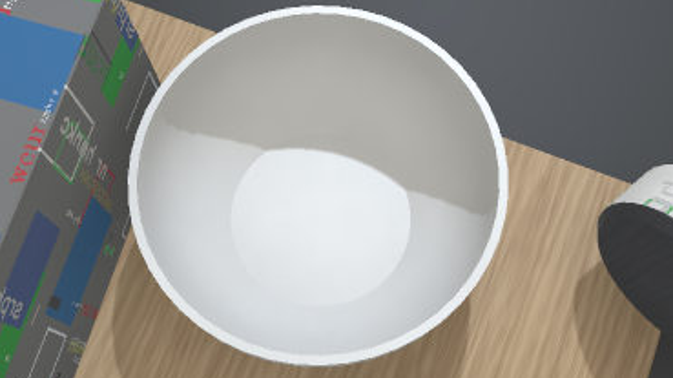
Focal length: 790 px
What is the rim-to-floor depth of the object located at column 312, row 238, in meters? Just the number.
0.060
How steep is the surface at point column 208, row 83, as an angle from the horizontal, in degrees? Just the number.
77
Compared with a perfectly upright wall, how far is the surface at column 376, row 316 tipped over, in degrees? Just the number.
42
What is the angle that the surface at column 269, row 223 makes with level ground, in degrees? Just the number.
0
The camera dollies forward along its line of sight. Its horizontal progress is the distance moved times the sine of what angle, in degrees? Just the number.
19
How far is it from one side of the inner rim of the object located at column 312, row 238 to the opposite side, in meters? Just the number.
0.145
